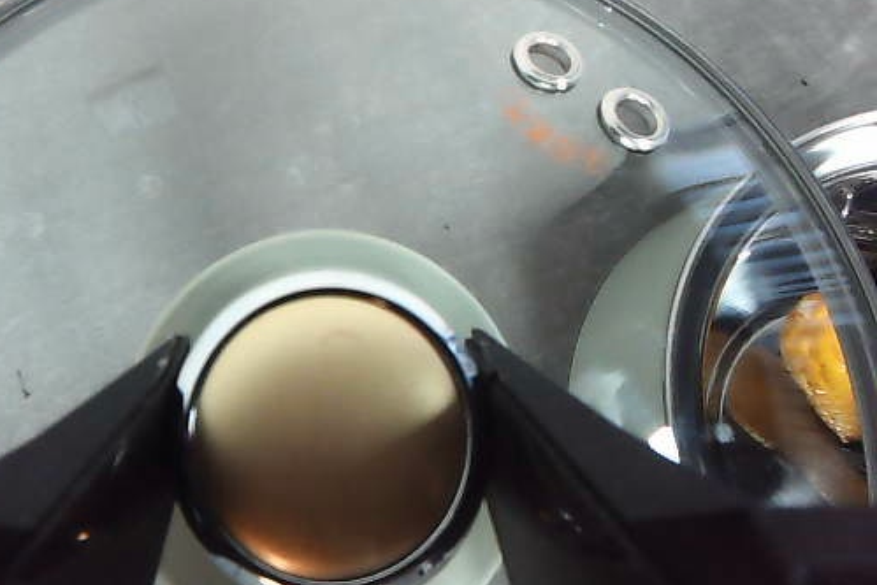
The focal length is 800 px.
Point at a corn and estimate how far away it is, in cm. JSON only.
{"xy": [828, 366], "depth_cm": 32.2}
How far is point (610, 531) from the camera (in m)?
0.077
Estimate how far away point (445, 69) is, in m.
0.481
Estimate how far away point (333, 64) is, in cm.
48.4
